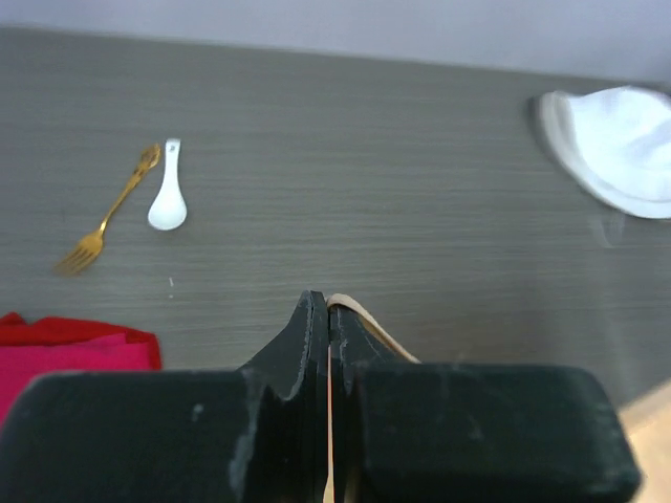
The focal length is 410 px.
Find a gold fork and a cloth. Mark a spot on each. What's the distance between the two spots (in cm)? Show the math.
Gold fork: at (87, 250), depth ≈ 46.9 cm
Cloth: at (609, 136), depth ≈ 64.2 cm
Offset in the image plane ≈ 74.0 cm
Depth offset = 64.2 - 46.9 = 17.3 cm
Straight-line distance = √(offset in the image plane² + depth offset²) = √(74.0² + 17.3²) = 76.0 cm
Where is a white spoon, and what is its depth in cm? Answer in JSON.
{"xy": [166, 215], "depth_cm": 48.8}
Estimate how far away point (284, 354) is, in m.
0.089
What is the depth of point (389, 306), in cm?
51.7
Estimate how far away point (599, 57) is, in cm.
67.9
